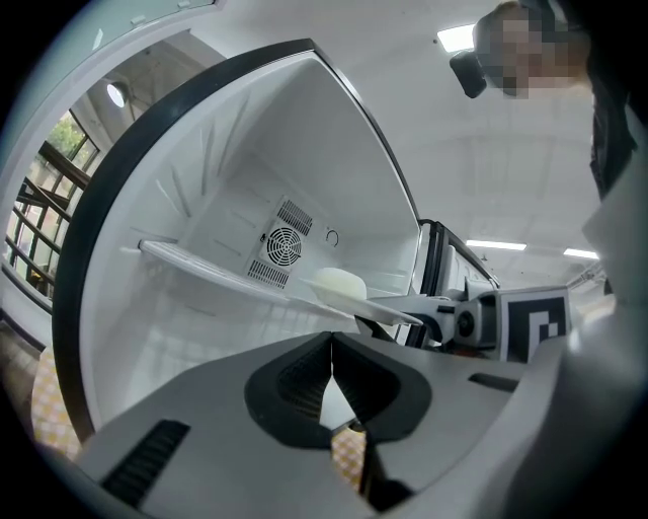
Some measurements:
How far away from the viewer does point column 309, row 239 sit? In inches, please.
14.3 in

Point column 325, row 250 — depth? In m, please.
0.401 m

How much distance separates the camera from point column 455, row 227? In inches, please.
120.1 in

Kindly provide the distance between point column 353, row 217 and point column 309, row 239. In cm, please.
12.0 cm

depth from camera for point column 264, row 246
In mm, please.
286 mm

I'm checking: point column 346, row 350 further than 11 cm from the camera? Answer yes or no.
no

